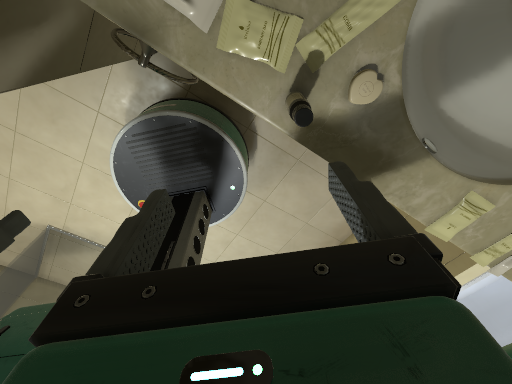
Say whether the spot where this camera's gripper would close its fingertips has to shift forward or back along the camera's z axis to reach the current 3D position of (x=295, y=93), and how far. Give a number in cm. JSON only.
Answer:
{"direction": "forward", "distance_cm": 18.7}

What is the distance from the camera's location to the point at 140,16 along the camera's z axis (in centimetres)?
31.5

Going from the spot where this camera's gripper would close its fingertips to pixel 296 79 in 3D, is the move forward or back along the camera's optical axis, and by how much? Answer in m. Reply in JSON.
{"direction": "forward", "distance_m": 0.193}

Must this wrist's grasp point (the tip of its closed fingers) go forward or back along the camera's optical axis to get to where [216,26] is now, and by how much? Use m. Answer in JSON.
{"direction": "forward", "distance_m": 0.157}

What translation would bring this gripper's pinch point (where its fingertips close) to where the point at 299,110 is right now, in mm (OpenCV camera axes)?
(58, -96, 135)

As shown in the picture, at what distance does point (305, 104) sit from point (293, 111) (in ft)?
0.060

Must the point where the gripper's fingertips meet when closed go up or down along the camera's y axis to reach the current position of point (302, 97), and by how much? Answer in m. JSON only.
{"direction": "up", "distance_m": 0.125}

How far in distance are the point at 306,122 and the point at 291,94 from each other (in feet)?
0.237

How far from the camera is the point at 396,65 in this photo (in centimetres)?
34.8

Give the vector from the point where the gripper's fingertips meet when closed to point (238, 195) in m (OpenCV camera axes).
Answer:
(-0.073, 0.018, 0.942)

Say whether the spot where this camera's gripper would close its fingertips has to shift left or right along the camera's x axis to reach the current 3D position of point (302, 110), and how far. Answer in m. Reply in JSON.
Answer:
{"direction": "right", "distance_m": 0.061}

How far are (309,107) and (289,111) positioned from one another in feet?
0.085

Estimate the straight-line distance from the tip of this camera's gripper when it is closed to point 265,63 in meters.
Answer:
0.254

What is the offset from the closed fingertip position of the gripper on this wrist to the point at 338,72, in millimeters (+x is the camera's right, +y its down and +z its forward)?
(122, -167, 188)

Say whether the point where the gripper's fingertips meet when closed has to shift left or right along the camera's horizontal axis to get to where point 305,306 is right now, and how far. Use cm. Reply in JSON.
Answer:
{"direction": "right", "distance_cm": 1.7}

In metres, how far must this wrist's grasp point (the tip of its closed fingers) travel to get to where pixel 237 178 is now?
0.899

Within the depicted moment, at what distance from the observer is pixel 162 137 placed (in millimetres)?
957

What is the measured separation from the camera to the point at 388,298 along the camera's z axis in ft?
0.199

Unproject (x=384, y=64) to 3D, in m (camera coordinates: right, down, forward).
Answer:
(0.179, -0.178, 0.348)

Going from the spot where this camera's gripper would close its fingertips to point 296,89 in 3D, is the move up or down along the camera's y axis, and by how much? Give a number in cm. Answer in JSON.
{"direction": "up", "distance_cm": 14.8}
